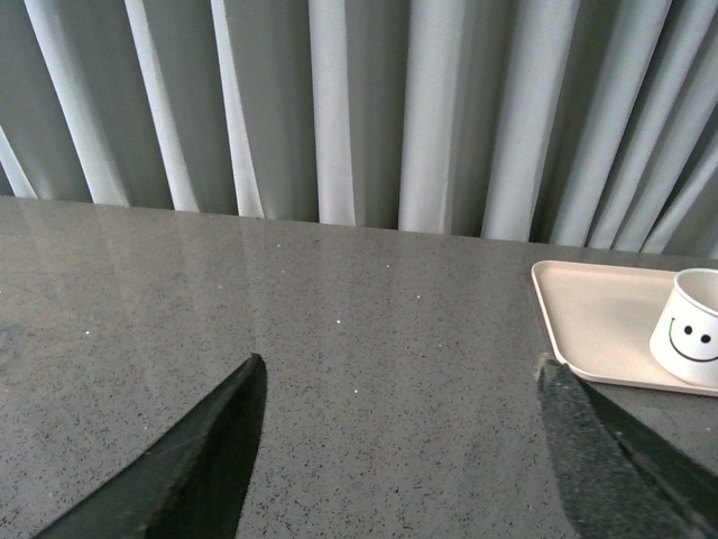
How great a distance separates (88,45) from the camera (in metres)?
0.647

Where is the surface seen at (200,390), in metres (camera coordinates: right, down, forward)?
(-0.148, 0.107, 0.418)

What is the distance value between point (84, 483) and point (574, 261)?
0.628 metres

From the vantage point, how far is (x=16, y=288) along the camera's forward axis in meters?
0.566

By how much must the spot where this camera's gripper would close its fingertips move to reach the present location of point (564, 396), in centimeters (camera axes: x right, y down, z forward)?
(3.1, 0.2, -1.5)

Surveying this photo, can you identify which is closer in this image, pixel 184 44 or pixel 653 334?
pixel 653 334

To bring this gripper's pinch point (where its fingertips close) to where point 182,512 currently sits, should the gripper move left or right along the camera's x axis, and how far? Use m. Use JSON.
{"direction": "left", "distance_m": 0.033}

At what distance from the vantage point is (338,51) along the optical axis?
0.560 m

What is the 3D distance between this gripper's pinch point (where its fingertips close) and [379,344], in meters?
0.379

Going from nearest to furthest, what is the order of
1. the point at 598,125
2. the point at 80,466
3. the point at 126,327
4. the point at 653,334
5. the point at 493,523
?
1. the point at 493,523
2. the point at 80,466
3. the point at 653,334
4. the point at 126,327
5. the point at 598,125

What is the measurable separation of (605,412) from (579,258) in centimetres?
63.6

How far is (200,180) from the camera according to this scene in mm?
734

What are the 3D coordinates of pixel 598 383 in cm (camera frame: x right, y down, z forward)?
(23.4, 10.4, 43.2)

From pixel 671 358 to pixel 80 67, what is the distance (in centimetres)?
84.5

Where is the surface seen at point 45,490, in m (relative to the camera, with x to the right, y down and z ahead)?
(-0.234, 0.160, 0.332)

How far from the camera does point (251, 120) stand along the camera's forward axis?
634 mm

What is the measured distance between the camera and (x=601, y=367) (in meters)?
0.449

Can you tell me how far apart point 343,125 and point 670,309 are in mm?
445

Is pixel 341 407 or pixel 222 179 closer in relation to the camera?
pixel 341 407

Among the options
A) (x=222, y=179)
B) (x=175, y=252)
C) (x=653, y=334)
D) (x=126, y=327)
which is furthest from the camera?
(x=222, y=179)

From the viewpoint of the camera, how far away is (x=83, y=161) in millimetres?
752

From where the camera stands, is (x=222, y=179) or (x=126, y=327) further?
(x=222, y=179)

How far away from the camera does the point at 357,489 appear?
1.097ft

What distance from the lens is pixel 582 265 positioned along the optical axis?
60.7 cm

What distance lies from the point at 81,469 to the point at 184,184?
499mm

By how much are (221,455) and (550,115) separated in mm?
613

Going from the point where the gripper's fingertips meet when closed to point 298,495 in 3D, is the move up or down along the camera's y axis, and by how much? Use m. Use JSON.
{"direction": "down", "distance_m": 0.141}
